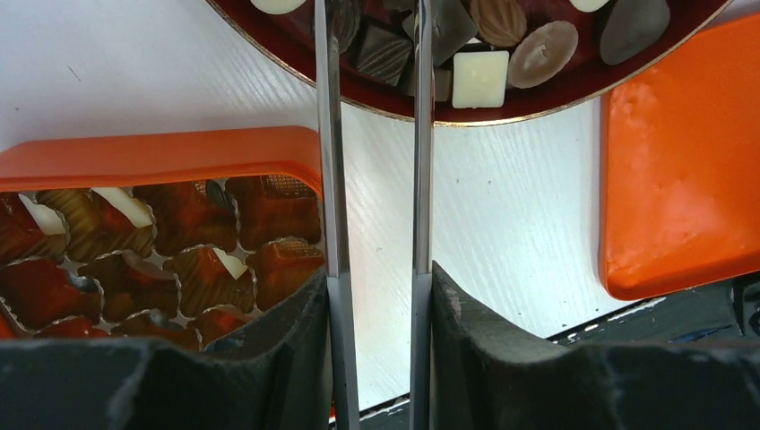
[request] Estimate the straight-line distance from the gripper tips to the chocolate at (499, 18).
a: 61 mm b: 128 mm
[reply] b
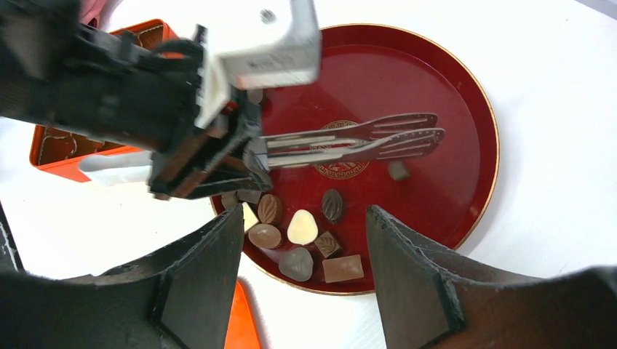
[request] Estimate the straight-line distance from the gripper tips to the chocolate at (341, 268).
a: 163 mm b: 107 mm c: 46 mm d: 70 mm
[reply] a
